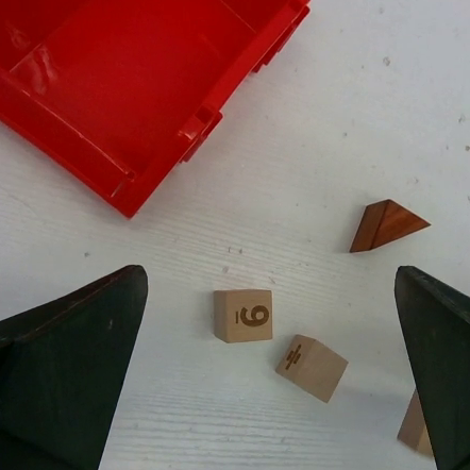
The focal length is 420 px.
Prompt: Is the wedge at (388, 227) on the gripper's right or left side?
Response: Right.

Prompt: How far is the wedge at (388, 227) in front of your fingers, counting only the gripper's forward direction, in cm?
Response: 11.7 cm.

